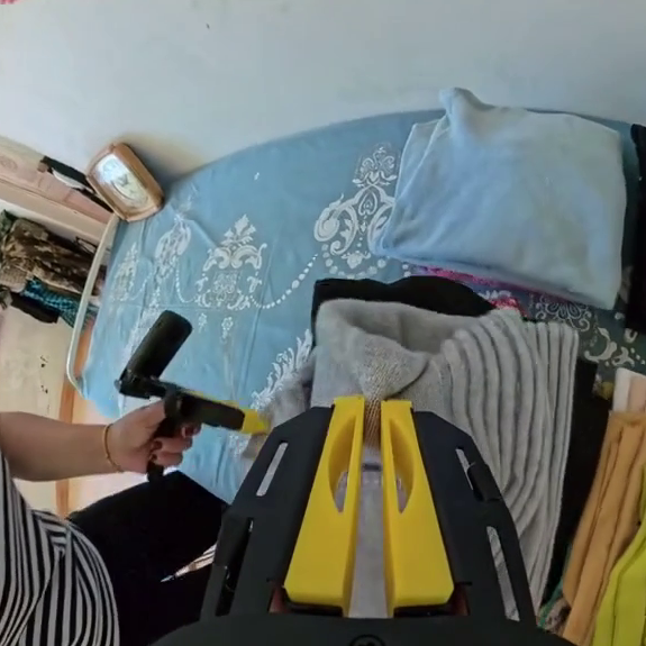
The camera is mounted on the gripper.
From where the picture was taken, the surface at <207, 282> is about 748 mm away.
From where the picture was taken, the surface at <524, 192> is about 286 mm away.
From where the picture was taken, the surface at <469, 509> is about 62 mm away.
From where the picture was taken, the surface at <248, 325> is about 621 mm away.
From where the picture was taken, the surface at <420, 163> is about 370 mm away.
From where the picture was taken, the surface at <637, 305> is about 267 mm away.
